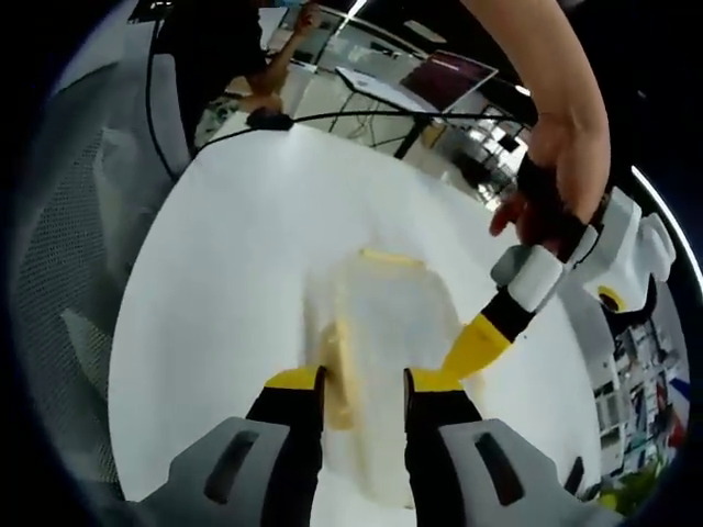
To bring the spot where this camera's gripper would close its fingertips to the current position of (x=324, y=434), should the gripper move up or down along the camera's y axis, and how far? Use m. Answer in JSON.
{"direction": "down", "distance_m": 0.072}

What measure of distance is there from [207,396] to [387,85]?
919 mm

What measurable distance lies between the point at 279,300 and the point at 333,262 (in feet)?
0.255

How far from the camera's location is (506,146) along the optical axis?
11.833ft

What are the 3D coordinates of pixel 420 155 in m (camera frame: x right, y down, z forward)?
(1.003, -1.930, 3.570)

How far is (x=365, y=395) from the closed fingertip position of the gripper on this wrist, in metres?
0.075

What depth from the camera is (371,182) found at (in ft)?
1.353

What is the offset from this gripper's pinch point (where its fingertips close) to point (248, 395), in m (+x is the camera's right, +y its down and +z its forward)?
(-0.094, 0.038, 0.009)

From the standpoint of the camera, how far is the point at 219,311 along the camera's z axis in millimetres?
163

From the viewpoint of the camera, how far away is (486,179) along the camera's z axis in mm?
4128

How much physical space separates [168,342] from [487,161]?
539.6 centimetres

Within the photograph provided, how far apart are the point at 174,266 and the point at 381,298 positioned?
0.710ft

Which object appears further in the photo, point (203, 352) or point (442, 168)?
point (442, 168)

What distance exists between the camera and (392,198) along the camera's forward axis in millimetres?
413

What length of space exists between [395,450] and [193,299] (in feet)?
0.707

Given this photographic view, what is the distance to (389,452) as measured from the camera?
152mm

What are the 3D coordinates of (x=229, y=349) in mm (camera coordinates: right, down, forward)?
(-102, 63, 150)

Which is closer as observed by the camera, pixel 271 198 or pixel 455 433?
pixel 455 433

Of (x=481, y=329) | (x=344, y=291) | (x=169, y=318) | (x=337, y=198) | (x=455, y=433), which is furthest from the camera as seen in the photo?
(x=337, y=198)

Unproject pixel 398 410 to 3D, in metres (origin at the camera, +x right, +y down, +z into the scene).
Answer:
(0.033, 0.130, 0.182)

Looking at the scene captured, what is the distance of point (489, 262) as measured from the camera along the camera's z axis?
0.462 m

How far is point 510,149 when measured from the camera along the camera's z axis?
3600 mm

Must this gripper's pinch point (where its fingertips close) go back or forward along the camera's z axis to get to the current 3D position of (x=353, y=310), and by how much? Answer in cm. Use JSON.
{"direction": "forward", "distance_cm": 10.0}

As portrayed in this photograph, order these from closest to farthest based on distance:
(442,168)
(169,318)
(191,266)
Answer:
(169,318) → (191,266) → (442,168)

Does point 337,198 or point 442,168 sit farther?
point 442,168

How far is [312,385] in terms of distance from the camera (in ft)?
0.289

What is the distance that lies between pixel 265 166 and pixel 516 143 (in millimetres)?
5172
